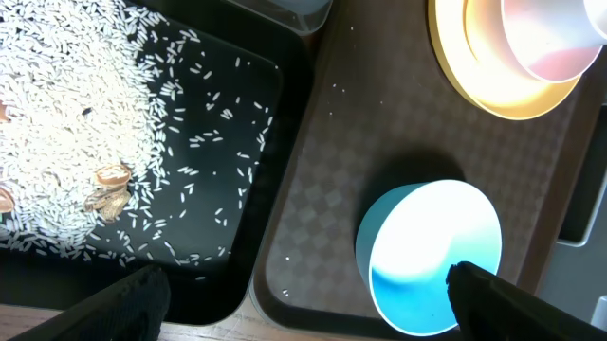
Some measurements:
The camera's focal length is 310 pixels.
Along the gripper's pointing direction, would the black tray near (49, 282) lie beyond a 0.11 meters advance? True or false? false
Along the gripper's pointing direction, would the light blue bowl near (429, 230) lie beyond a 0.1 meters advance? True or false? true
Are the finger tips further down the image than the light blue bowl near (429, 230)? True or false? true
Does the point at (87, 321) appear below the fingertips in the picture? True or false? true
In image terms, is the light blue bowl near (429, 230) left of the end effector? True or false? false
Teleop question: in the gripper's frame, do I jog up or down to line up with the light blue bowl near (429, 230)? down
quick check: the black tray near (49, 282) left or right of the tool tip left
